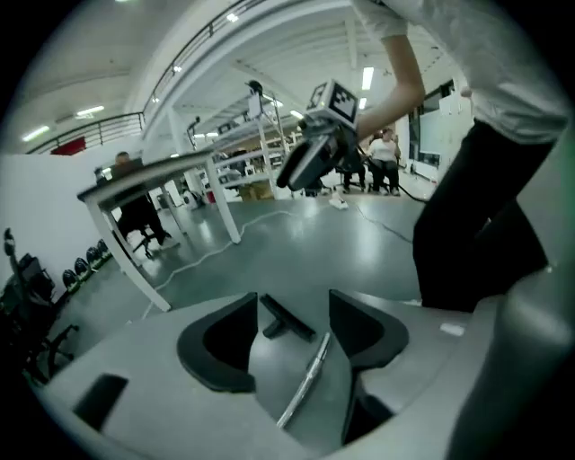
* **range to the surface at (181, 241):** 1208 mm
* **the surface at (270, 264) observed depth:** 750 mm
* **the surface at (385, 225) distance from viewpoint:** 840 mm
* **measured depth of the surface at (294, 284):** 610 mm
